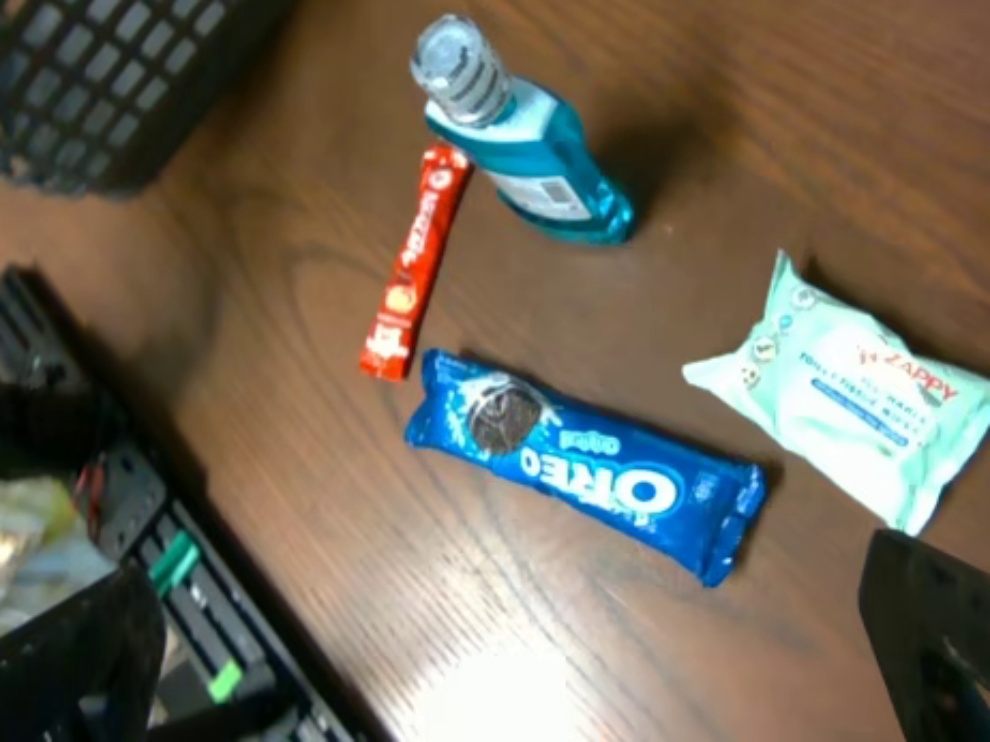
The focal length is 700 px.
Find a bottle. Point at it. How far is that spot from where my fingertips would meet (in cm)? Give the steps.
Where the fingertips would meet: pixel (489, 608), depth ~ 9.5 cm
Bottle: pixel (493, 112), depth ~ 28.4 cm
Forward = object depth - fingertip depth = 28.4 - 9.5 = 18.9 cm
Right of the fingertips ~ 0.1 cm
Down from the fingertips ~ -13.3 cm
Total distance = sqrt(forward**2 + right**2 + down**2) = sqrt(18.9**2 + 0.1**2 + (-13.3)**2) = 23.1 cm
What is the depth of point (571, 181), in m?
0.325
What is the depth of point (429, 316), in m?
0.445
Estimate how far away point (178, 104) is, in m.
0.541
